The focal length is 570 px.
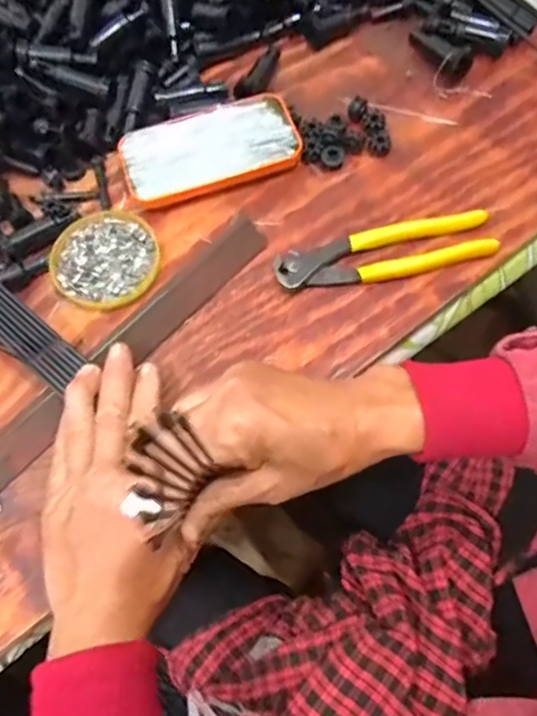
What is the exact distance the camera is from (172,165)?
467 millimetres

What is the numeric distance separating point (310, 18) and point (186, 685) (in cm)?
61.9

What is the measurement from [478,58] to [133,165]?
324mm

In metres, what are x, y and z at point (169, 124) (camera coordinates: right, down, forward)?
(-0.083, -0.197, 0.476)

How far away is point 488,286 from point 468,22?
257 millimetres

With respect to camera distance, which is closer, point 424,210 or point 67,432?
point 67,432

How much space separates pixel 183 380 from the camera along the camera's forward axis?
0.406 m

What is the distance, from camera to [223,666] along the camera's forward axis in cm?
49.0

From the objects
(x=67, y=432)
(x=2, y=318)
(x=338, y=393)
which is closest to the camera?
(x=338, y=393)

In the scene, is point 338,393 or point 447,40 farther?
point 447,40

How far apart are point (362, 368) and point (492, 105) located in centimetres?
27.8

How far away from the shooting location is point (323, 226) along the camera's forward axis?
1.482 feet

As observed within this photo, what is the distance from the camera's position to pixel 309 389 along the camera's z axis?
0.314 metres

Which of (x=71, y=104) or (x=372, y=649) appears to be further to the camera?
(x=71, y=104)

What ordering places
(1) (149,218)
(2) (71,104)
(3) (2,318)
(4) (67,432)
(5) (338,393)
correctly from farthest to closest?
(2) (71,104), (1) (149,218), (3) (2,318), (4) (67,432), (5) (338,393)

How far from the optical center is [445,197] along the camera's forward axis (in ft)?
1.510

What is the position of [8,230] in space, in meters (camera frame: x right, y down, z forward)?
(-0.216, -0.106, 0.469)

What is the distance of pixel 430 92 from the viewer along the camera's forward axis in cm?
50.4

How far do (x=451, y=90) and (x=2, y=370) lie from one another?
44.5cm

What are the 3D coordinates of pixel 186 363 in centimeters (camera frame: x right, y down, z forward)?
(-5.9, 0.4, 41.1)

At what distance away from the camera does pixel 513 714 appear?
1.192ft

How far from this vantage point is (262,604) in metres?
0.521

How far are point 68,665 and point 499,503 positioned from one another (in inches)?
14.53
